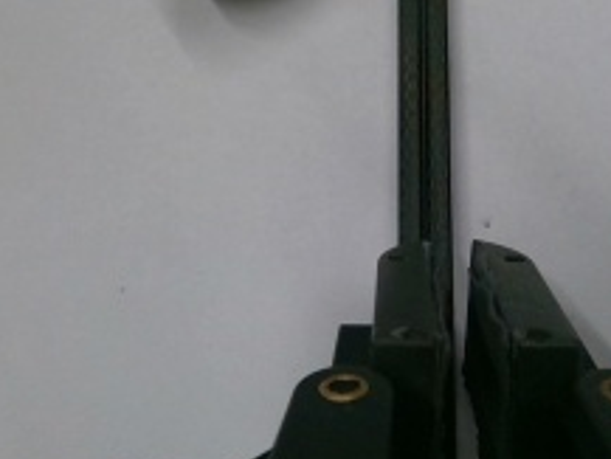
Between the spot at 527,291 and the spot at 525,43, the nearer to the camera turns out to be the spot at 527,291.
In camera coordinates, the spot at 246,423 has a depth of 4.6 inches.
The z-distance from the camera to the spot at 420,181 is 4.7 inches.
